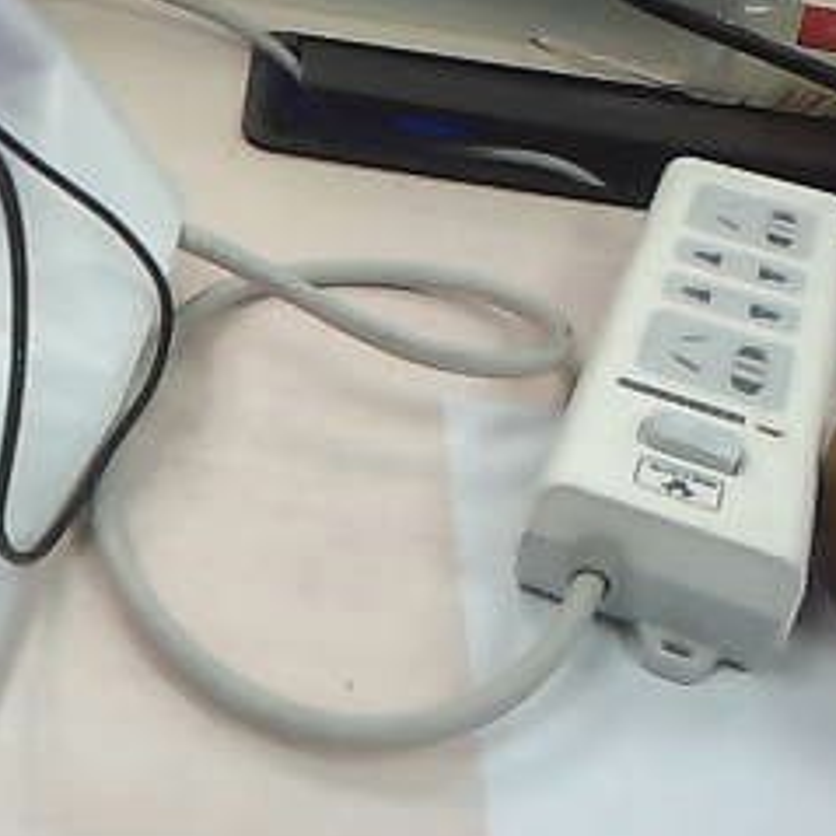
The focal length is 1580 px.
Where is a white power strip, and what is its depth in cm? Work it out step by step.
Location: (683, 473)
Edge pixels: (578, 389), (817, 454)
Size in pixels = sqrt((817 - 578)**2 + (454 - 389)**2) = 248 px
Real size ~ 5.4 cm
Depth = focal length * real size / size in pixels = 1580 * 5.4 / 248 = 34.4 cm
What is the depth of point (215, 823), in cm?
29.0
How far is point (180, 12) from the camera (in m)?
0.640
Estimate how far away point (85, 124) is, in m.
0.418
